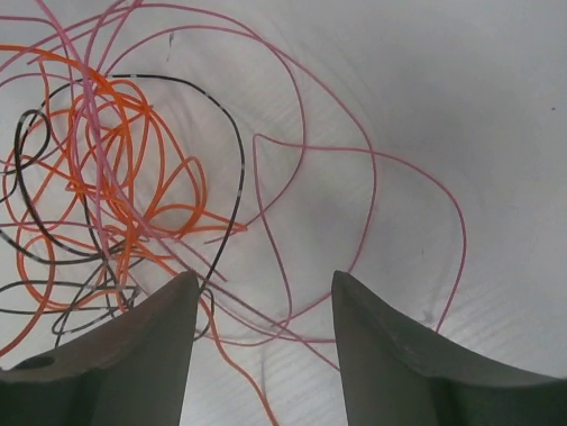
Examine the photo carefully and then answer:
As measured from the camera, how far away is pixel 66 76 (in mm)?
244

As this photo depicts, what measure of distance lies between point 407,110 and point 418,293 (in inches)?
3.41

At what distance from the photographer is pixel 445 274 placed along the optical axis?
0.206m

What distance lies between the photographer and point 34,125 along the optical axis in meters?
0.250

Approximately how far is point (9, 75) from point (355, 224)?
8.55 inches

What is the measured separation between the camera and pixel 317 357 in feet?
0.720

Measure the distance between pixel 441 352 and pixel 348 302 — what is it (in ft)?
0.150

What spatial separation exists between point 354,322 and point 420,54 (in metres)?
0.142

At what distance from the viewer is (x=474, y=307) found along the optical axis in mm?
204

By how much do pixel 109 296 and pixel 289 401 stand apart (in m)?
0.117

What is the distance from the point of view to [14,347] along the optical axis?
25.8 cm

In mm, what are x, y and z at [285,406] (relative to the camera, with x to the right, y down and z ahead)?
(1, 101, 223)

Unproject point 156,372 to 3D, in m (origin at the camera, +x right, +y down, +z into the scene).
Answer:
(-0.029, 0.037, 0.097)

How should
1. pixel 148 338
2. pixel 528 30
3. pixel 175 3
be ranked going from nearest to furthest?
pixel 148 338, pixel 528 30, pixel 175 3

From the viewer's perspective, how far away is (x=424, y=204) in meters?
0.208

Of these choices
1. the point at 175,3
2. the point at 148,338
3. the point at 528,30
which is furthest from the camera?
the point at 175,3

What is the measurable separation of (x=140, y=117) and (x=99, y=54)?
4.3 centimetres

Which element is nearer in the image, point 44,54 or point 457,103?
point 457,103

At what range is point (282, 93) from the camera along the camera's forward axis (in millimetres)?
221

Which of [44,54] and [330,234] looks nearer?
[330,234]

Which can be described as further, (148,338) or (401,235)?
(401,235)

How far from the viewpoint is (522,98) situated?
198mm

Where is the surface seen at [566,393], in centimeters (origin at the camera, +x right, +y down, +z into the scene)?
(2.6, 1.7, 3.9)
